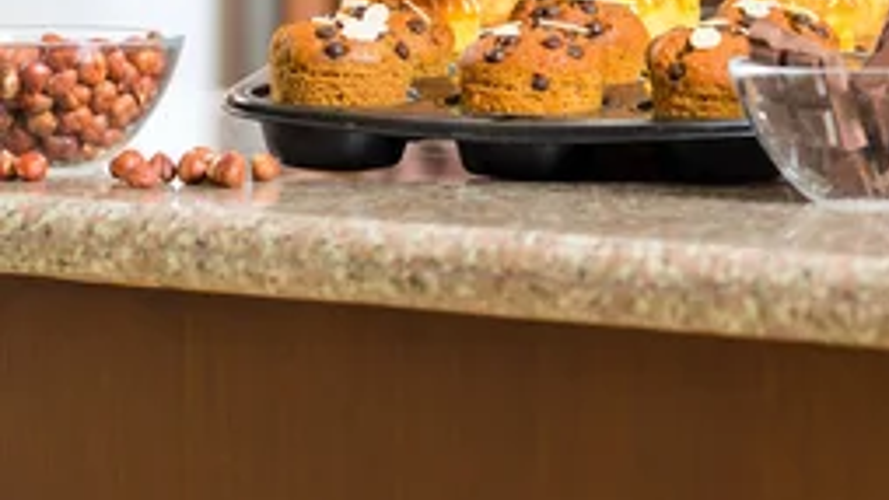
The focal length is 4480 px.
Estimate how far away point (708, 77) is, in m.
1.986
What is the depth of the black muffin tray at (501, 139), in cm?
200.5
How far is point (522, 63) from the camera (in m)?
1.994
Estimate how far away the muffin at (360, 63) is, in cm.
203.4
